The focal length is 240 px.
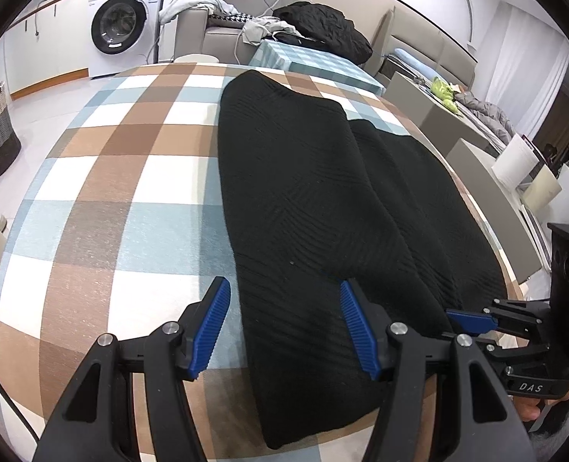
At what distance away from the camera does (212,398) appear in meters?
0.124

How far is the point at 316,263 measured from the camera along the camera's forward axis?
18.2 centimetres

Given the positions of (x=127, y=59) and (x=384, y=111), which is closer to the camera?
(x=384, y=111)

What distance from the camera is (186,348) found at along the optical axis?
0.234 ft

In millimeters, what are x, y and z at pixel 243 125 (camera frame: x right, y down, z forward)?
(-51, -132, 273)

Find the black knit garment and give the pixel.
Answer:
(330, 210)

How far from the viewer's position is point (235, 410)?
0.123 m

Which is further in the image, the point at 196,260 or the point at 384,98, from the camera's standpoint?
the point at 384,98

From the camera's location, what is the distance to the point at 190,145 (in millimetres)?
257

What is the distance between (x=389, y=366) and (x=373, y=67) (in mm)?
3080

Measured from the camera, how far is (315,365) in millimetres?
137

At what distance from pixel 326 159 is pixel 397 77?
45.57 inches

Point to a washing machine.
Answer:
(119,26)

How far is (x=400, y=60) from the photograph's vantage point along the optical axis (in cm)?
187.2

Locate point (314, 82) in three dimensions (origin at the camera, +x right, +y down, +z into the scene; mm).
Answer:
(75, -374, 508)

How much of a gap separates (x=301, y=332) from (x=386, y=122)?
0.502 m

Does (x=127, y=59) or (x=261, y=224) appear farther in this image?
(x=127, y=59)

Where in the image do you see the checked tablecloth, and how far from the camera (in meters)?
(119, 217), 0.180 meters

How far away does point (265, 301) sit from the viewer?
0.157 m

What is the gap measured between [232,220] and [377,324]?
143mm
